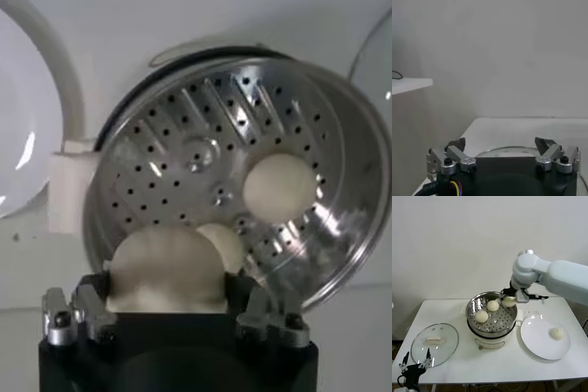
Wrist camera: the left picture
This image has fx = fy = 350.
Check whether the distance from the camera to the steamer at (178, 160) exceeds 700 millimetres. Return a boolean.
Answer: false
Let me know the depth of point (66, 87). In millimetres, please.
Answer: roughly 448 millimetres
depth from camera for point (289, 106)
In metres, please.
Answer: roughly 0.374 metres
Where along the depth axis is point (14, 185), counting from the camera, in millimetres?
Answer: roughly 483 millimetres
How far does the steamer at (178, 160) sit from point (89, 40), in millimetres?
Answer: roughly 204 millimetres
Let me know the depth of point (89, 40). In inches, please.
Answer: roughly 16.9 inches
